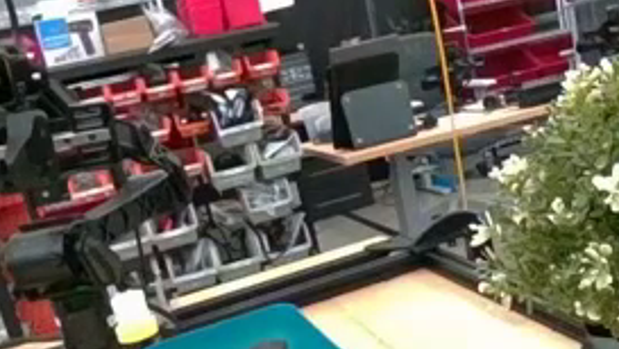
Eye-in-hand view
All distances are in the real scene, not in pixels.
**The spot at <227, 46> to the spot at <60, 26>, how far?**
About 1.7 feet apart.

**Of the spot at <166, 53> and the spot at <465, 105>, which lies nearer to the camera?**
The spot at <166, 53> is nearer.

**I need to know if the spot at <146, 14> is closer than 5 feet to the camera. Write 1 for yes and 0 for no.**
0

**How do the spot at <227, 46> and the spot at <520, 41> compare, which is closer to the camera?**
Looks like the spot at <227, 46>.

